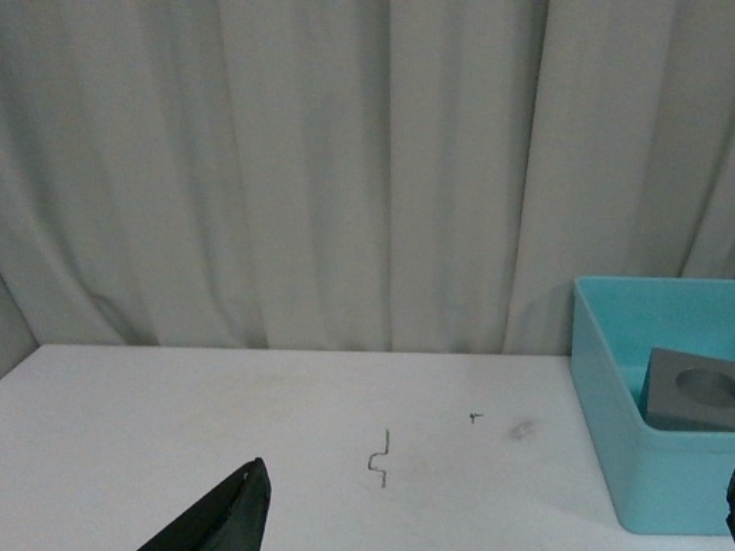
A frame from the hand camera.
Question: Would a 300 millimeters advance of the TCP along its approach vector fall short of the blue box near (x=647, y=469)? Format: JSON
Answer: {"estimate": false}

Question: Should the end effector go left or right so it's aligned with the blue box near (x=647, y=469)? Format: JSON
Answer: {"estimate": "right"}

